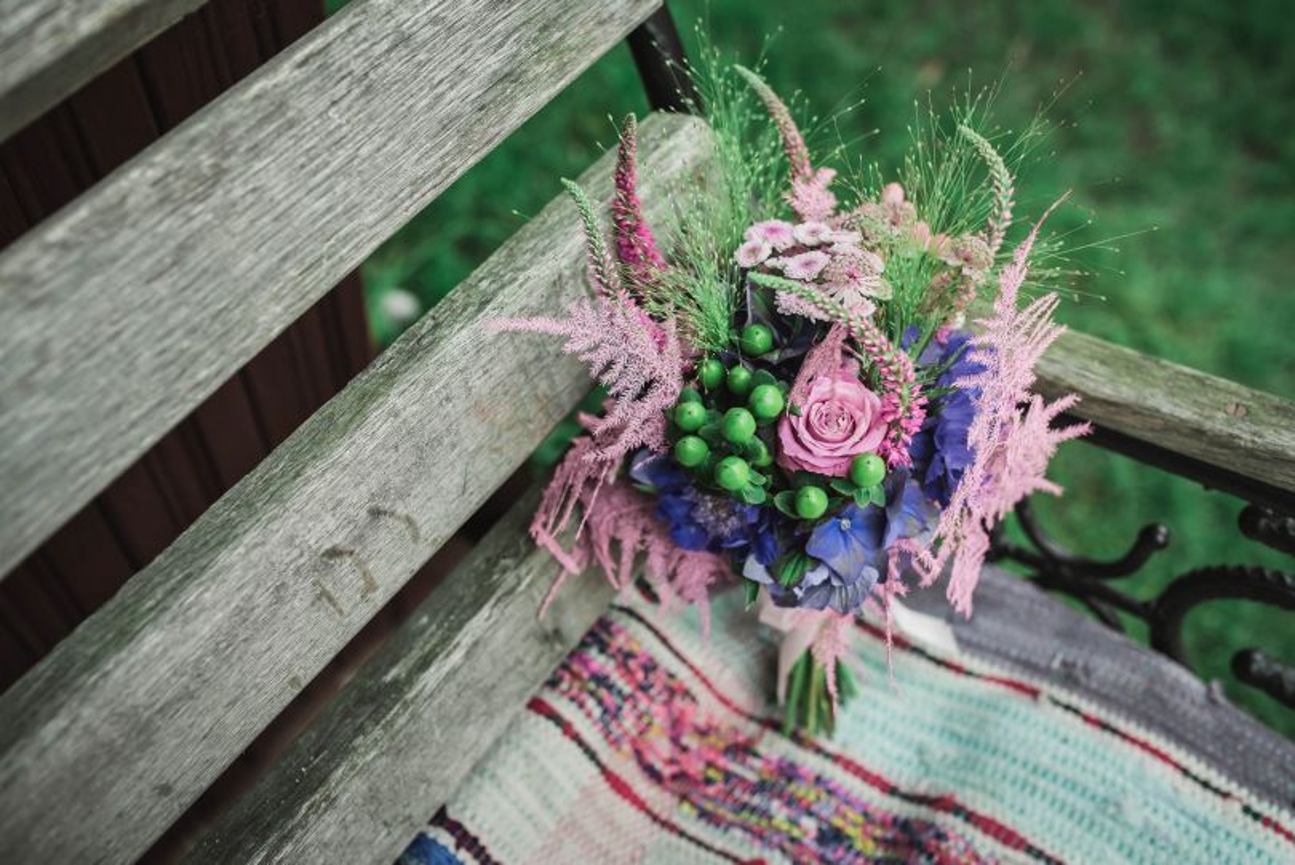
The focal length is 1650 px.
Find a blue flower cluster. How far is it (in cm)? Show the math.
Position in the image: (852, 549)
Edge pixels: (776, 603), (926, 496)
Size in the image = sqrt((926 - 776)^2 + (603 - 496)^2) = 184 px
Real size: about 9.6 cm
Distance from the camera = focal length * real size / size in the image = 1650 * 9.6 / 184 = 86.1 cm
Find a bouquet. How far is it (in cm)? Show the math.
Position in the image: (806, 384)
Edge pixels: (787, 729), (936, 130)
Size in the image = sqrt((936 - 787)^2 + (729 - 130)^2) = 617 px
Real size: about 32.5 cm
Distance from the camera = focal length * real size / size in the image = 1650 * 32.5 / 617 = 86.9 cm
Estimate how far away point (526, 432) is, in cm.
91.7
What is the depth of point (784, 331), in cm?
88.4
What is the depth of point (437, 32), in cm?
81.4
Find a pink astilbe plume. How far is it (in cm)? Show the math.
Position in the image: (1001, 429)
Edge pixels: (960, 611), (1062, 199)
Size in the image = sqrt((1062 - 960)^2 + (611 - 199)^2) = 424 px
Real size: about 22.4 cm
Distance from the camera = focal length * real size / size in the image = 1650 * 22.4 / 424 = 87.2 cm
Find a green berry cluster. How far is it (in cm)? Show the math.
Position in the image: (749, 440)
Edge pixels: (686, 387), (883, 504)
Size in the image = sqrt((883 - 686)^2 + (504 - 387)^2) = 229 px
Real size: about 11.7 cm
Distance from the camera = focal length * real size / size in the image = 1650 * 11.7 / 229 = 84.3 cm
